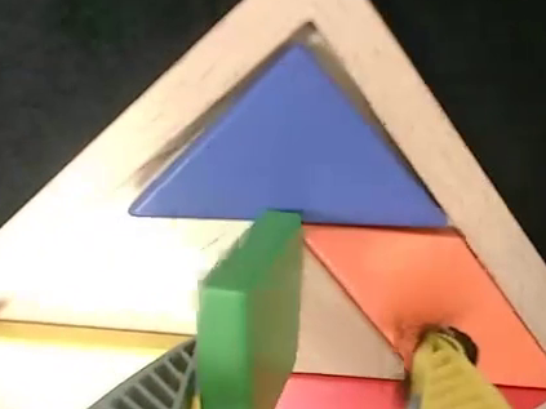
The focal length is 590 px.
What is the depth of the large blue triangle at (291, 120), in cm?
11.2
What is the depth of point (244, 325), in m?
0.094
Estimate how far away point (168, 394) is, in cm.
10.4
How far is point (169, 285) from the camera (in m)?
0.132
